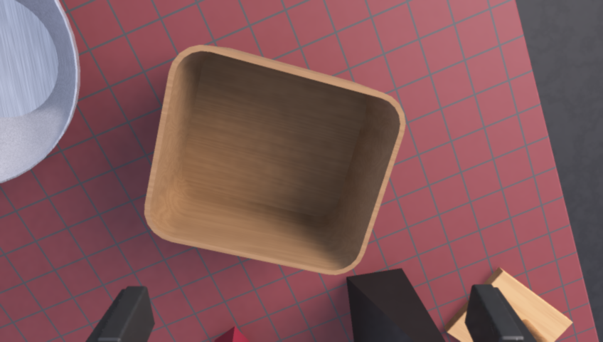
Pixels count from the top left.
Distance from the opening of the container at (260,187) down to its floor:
96 millimetres
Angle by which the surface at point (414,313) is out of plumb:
0°
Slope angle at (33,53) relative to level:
0°
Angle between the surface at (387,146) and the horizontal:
90°
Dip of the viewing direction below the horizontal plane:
74°
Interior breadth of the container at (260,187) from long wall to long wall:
116 millimetres
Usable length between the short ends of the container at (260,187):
136 millimetres
